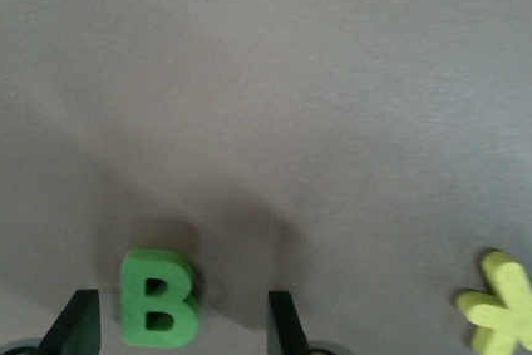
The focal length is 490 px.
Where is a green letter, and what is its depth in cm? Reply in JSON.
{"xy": [159, 305], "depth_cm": 15.5}
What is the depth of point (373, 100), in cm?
14.6
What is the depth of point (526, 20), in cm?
13.9
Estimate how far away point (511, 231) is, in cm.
15.3
